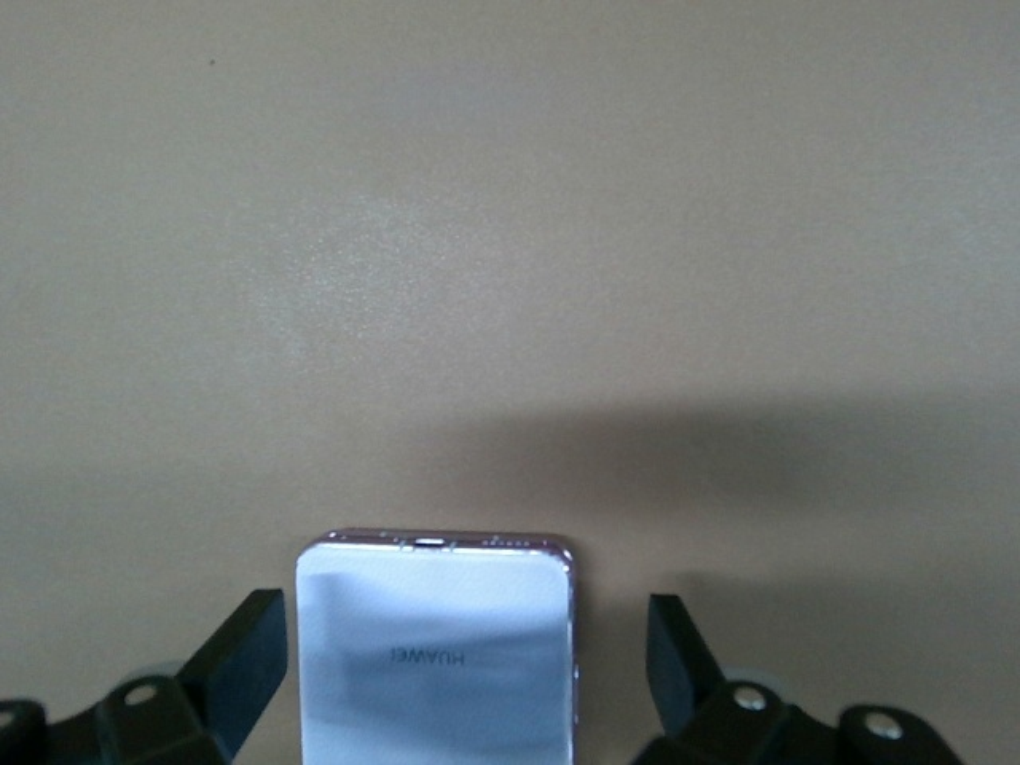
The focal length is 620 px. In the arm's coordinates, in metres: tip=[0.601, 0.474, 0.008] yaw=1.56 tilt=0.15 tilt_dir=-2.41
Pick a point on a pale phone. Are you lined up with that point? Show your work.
Pale phone: pixel (434, 655)
Where the gripper would land: (473, 609)
Offset right in the image ≈ -0.010 m
Offset up in the image ≈ -0.011 m
Image right, in the arm's axes = (cos(yaw), sin(yaw)) = (cos(1.56), sin(1.56)) = (0.011, 1.000)
Image up, in the arm's axes = (-sin(yaw), cos(yaw)) = (-1.000, 0.011)
Move = offset right × image right + offset up × image up = -0.010 × (0.011, 1.000) + (-0.011) × (-1.000, 0.011) = (0.011, -0.010) m
Target = tip + move = (0.601, 0.474) + (0.011, -0.010) = (0.612, 0.464) m
Distance to move = √(0.011² + (-0.010)²) = 0.015 m
Lined up (within 0.02 m)? 0.015 < 0.02, so yes
